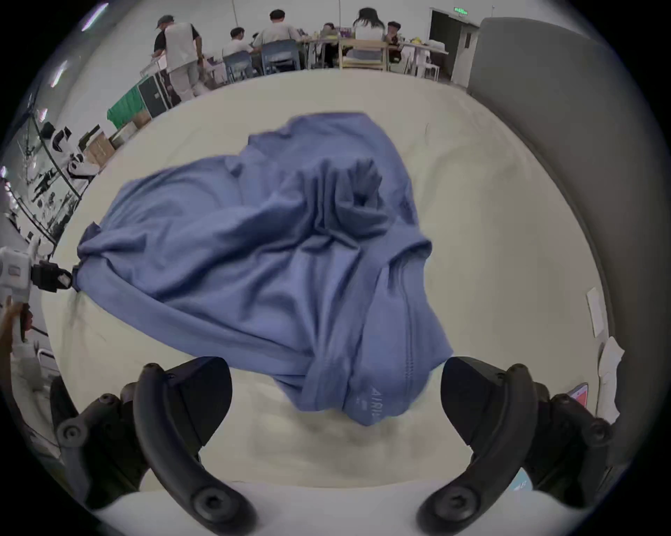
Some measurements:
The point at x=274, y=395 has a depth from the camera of 13.9 centimetres.
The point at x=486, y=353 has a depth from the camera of 14.5 centimetres.
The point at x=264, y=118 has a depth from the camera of 37.7 centimetres.
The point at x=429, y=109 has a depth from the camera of 41.5 centimetres.
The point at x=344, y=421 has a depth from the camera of 13.1 centimetres.
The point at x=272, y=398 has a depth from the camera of 13.8 centimetres.
